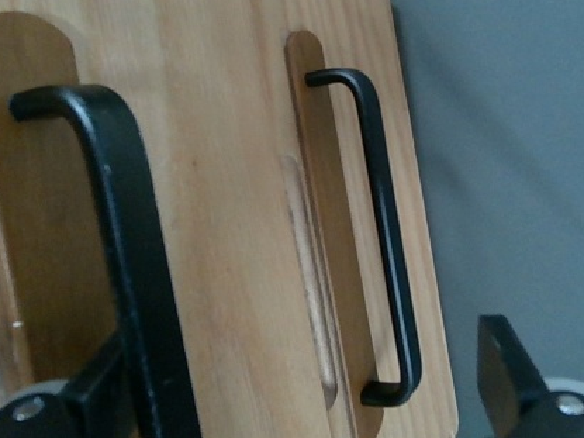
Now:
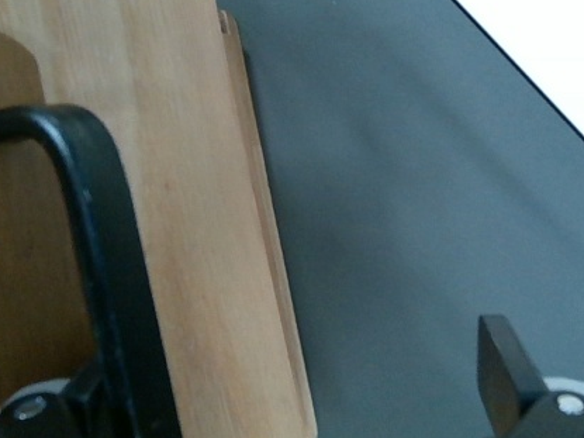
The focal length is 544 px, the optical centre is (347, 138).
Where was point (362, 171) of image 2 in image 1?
[528, 138]
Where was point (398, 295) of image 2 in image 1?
[566, 276]
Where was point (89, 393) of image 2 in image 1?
on the gripper
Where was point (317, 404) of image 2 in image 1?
[459, 391]
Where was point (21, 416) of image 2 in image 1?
on the gripper
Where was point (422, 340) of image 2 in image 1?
out of view
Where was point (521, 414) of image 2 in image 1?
on the gripper
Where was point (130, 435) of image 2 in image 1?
on the gripper
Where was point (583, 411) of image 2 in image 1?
on the gripper
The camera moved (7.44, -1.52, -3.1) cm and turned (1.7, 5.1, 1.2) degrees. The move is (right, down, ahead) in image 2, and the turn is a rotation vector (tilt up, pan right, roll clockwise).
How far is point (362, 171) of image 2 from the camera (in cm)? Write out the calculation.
In image 1: (528, 138)
Lens distortion: small
Without the rotation = (528, 138) rotated by (-1.7, -5.1, -1.2) degrees = (476, 151)
Shift in x = 476 - 362 = 114 px
Pixels from centre = 476 - 347 = 129 px
Depth = (focal length * move right - pixels from centre * move ahead) / shift = (544 * 7.44 - 129 * (-3.1)) / 114 = (4047.36 - (-399.9)) / 114 = 4447.26 / 114 = 39.0 cm
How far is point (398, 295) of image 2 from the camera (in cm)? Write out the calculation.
In image 1: (566, 276)
Lens distortion: small
Without the rotation = (566, 276) rotated by (-1.7, -5.1, -1.2) degrees = (516, 285)
Shift in x = 516 - 398 = 118 px
Pixels from centre = 516 - 347 = 169 px
Depth = (focal length * move right - pixels from centre * move ahead) / shift = (544 * 7.44 - 169 * (-3.1)) / 118 = (4047.36 - (-523.9)) / 118 = 4571.26 / 118 = 38.7 cm
